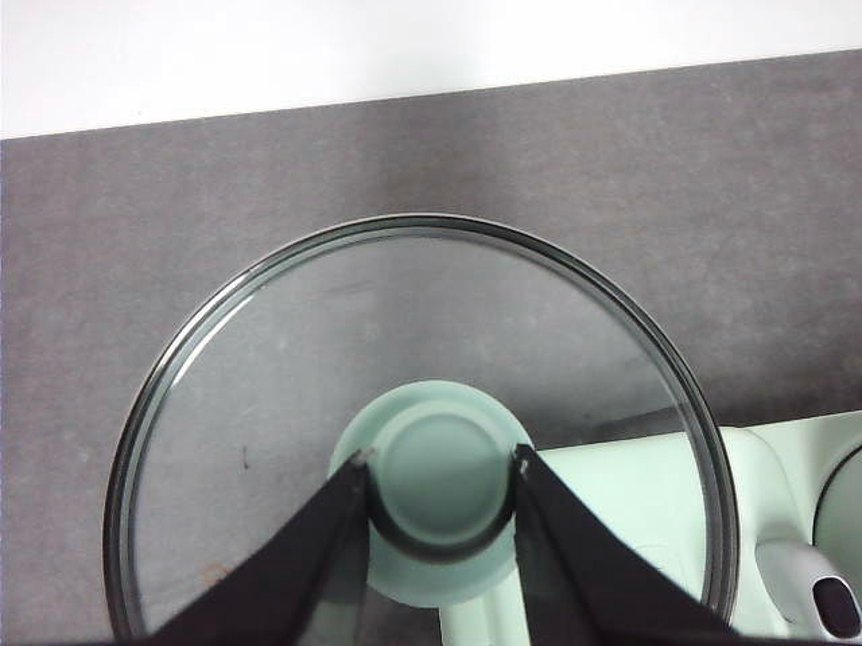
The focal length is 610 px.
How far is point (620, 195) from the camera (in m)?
0.48
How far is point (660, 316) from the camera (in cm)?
44.5
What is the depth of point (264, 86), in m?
0.49
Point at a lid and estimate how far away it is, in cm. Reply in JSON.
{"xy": [222, 481], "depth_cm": 39.9}
